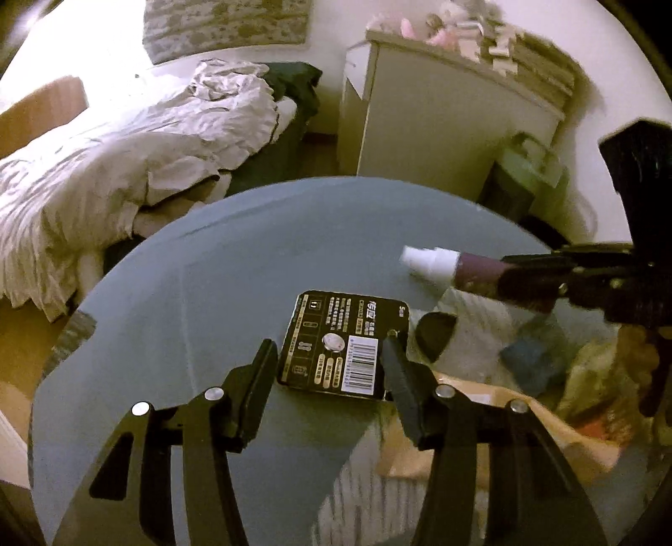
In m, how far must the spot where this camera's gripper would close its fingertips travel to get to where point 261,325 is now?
0.042

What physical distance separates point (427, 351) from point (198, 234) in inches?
6.97

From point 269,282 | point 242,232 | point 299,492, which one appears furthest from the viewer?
point 242,232

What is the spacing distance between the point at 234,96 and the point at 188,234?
995mm

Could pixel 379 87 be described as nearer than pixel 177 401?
No

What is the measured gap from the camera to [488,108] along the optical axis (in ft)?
1.462

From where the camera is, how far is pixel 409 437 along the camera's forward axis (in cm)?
6.9

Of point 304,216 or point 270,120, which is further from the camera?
point 270,120

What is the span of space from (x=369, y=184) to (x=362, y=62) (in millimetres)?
501

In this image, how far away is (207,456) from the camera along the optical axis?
0.157ft

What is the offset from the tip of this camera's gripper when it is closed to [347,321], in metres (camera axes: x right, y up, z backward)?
(0.009, 0.013, -0.003)

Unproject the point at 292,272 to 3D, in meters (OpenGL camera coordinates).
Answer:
(-0.025, 0.005, -0.169)

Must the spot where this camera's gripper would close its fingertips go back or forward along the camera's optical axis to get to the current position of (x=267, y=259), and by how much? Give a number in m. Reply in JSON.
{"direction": "forward", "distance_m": 0.042}

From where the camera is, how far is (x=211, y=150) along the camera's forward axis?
45.4 cm

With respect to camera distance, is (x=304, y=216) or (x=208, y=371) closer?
(x=208, y=371)

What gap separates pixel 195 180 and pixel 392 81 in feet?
1.506

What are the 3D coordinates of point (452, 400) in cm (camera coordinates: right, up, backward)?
(3.8, -3.8, -6.9)

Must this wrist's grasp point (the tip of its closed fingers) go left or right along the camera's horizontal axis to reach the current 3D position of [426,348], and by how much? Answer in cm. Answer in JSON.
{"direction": "right", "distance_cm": 5.4}

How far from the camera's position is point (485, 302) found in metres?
0.172

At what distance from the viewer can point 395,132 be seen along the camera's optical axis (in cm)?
54.1

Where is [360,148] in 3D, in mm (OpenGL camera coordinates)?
(77, 340, -602)

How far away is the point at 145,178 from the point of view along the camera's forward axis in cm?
28.4

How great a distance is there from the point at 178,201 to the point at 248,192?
210 millimetres

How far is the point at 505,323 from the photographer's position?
162 millimetres

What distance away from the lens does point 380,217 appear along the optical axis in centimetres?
21.8

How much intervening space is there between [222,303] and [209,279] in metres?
0.022

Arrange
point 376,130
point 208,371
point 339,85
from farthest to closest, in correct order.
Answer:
point 339,85
point 376,130
point 208,371
